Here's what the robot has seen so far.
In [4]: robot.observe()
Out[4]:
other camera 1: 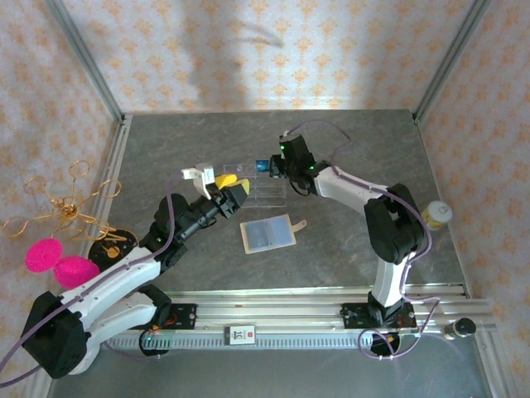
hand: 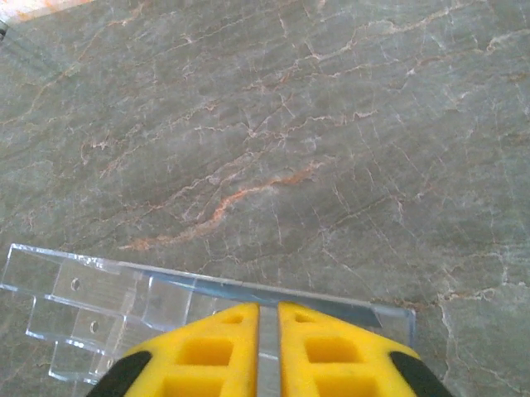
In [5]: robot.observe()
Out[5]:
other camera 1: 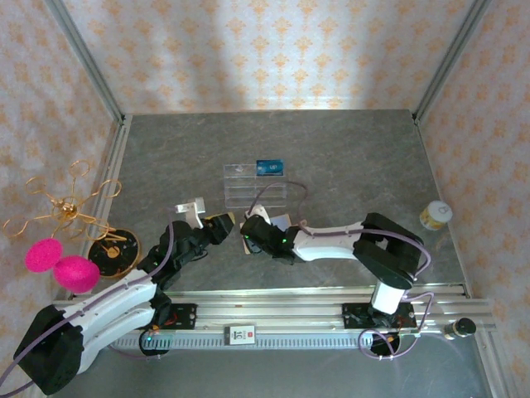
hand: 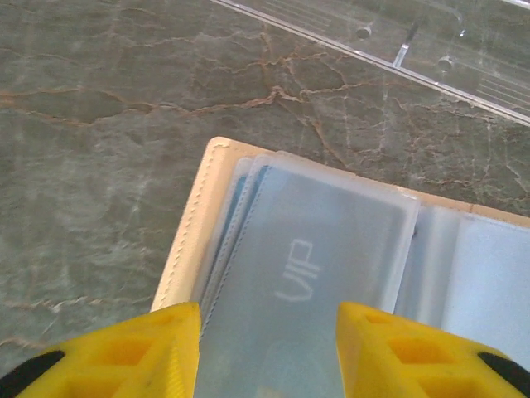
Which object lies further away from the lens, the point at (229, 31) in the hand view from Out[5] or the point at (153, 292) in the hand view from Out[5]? The point at (229, 31) in the hand view from Out[5]
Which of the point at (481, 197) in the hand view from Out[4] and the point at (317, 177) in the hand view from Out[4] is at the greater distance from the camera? The point at (317, 177) in the hand view from Out[4]
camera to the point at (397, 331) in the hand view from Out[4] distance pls Approx. 7.0 in
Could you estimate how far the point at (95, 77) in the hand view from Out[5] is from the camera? Approx. 5.7 in
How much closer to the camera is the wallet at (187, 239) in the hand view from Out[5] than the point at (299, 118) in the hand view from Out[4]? 5.0 in
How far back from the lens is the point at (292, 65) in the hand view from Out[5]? Approx. 5.5 in
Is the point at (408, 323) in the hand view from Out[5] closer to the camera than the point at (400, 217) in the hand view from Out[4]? Yes
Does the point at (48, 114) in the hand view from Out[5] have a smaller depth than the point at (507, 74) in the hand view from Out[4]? Yes
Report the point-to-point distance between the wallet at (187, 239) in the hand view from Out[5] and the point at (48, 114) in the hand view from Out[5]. Approx. 3.5 in
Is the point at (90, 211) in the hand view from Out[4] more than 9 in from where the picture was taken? Yes
